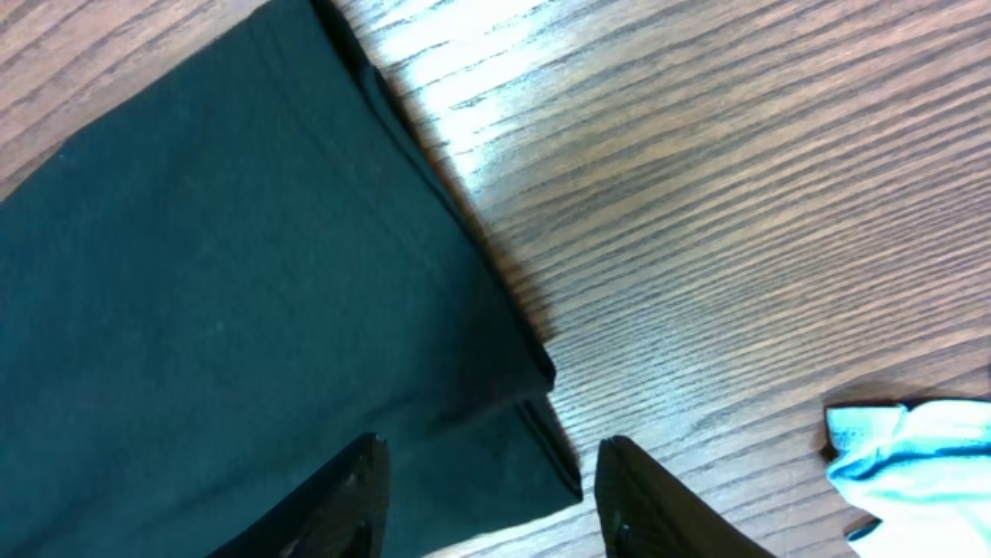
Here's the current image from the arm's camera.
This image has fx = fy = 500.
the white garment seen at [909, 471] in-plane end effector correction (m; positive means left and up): -0.144, -0.061
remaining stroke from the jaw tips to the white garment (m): 0.058
